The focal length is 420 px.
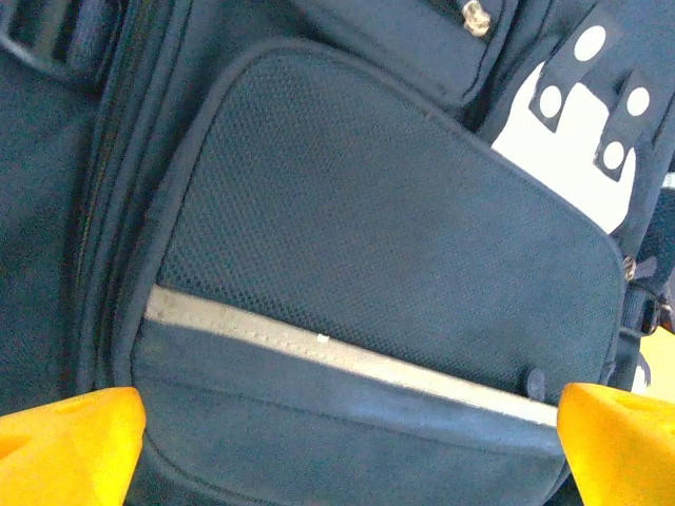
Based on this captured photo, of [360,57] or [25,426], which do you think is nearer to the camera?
[25,426]

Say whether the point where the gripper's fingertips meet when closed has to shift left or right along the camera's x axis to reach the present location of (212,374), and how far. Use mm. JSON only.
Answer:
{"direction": "left", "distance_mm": 43}

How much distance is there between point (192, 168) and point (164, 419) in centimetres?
8.1

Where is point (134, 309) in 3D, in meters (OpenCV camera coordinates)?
(-0.063, 0.017, 0.124)

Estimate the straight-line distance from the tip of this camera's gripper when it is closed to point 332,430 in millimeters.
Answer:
70

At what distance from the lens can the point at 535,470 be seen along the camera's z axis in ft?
0.675

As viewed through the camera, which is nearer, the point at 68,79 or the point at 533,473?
the point at 68,79

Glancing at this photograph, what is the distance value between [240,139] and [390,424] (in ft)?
0.398

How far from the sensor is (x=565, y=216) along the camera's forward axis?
0.207 m

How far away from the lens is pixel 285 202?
0.142m

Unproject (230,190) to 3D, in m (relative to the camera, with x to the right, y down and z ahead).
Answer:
(-0.036, -0.020, 0.133)

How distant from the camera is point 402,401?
0.543 ft

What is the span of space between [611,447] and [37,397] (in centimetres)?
16.9

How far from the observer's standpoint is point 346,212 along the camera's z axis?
15.2cm

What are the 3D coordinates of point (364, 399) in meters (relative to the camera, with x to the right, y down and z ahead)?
(0.008, 0.056, 0.158)

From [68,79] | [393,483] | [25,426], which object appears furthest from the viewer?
[393,483]

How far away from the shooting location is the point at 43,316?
0.463 ft

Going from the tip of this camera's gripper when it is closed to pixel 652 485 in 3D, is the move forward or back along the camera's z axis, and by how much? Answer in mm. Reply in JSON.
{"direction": "back", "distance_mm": 27}

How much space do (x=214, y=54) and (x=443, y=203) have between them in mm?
104

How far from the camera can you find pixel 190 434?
0.136 metres

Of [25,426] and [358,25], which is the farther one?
[358,25]

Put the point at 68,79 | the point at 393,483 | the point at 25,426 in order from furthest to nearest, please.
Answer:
the point at 393,483 → the point at 68,79 → the point at 25,426

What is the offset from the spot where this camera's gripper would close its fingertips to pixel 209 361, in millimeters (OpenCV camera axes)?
(-44, -1, 39)

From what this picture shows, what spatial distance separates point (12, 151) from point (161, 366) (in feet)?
0.277

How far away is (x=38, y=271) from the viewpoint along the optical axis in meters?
0.139

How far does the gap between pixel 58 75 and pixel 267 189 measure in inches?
2.93

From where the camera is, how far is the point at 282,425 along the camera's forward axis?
14.7 centimetres
